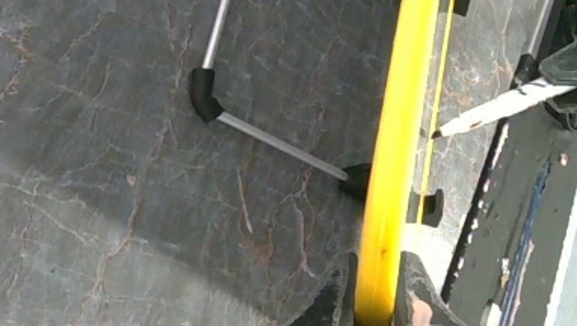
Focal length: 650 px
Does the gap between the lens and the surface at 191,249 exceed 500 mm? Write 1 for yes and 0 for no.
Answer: 0
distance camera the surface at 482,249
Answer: The picture puts the surface at 482,249 at a depth of 454 mm.
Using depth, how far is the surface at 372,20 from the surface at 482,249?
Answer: The Euclidean distance from the surface at 372,20 to the surface at 482,249 measures 180 mm.
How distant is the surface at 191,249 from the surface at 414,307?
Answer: The vector from the surface at 414,307 to the surface at 191,249 has a length of 215 mm.
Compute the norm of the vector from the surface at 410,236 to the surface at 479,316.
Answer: The vector from the surface at 410,236 to the surface at 479,316 has a length of 92 mm.
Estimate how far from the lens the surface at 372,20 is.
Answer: The distance from the camera to the surface at 372,20 is 411 mm.
